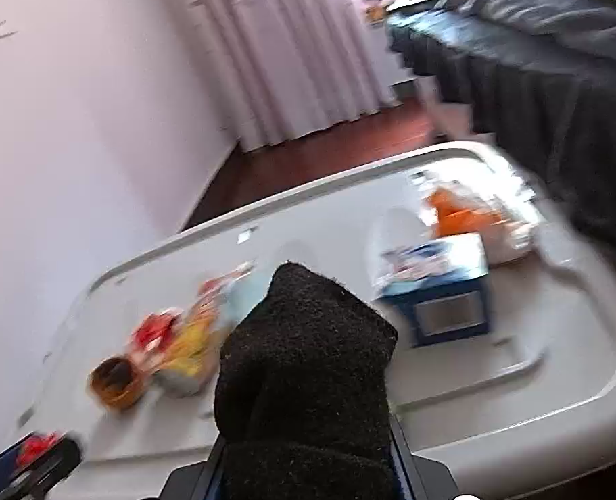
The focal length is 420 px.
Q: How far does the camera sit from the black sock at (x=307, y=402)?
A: 9.2 centimetres.
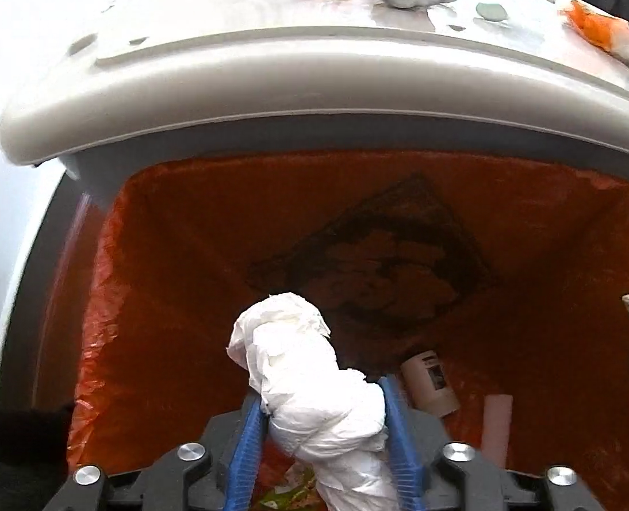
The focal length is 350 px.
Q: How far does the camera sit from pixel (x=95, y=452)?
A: 10.7 centimetres.
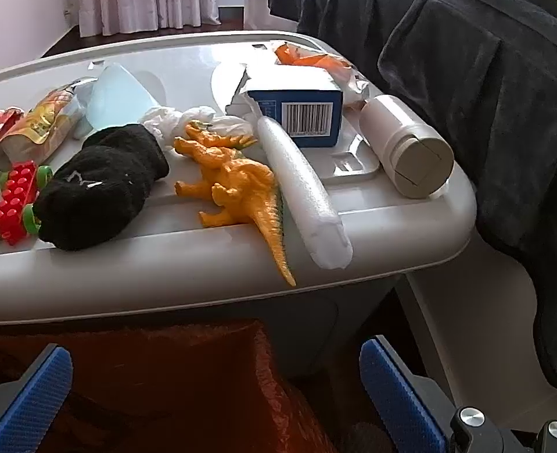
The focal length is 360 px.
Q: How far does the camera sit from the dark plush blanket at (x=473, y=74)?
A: 28.5 centimetres.
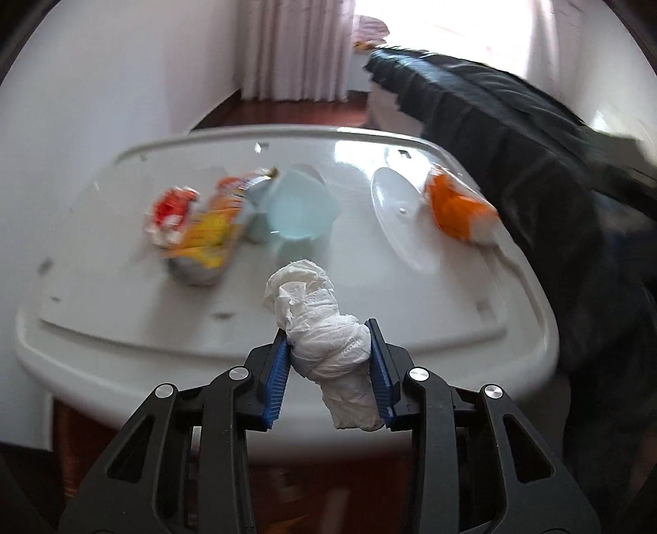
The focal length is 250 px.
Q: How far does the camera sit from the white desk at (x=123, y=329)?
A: 15.1 centimetres.
